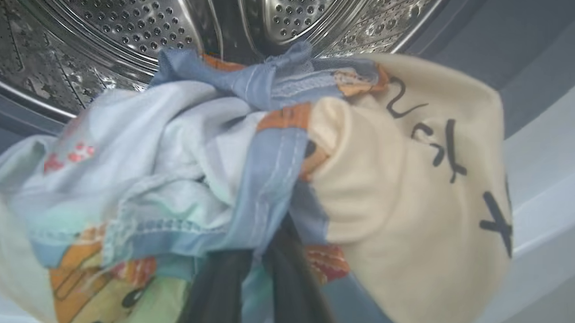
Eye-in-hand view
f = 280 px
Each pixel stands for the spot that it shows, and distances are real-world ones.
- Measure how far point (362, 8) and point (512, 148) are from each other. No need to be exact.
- My estimate is 32 centimetres.
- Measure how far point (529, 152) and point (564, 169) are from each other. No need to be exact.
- My estimate is 3 centimetres.
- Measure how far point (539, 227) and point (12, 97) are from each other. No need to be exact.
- My estimate is 28 centimetres.
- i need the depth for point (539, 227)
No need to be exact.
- That's 15 centimetres.
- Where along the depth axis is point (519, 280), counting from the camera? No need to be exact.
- Its depth is about 20 centimetres.
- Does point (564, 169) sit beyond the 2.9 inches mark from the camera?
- Yes
